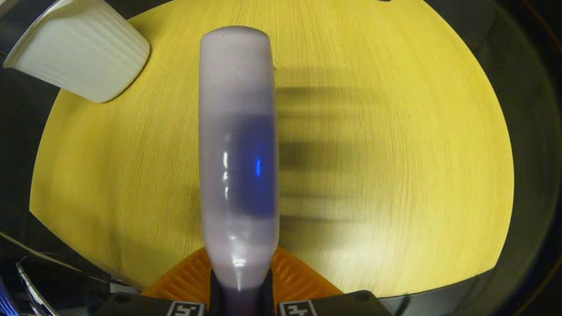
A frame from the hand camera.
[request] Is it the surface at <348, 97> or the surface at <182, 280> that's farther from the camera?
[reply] The surface at <348, 97>.
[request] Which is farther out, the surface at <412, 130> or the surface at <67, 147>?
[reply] The surface at <67, 147>.
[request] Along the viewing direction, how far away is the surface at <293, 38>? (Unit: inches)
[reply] 9.8 in.
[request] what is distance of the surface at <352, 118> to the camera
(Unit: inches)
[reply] 8.6 in.
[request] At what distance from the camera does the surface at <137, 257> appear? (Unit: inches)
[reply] 8.4 in.
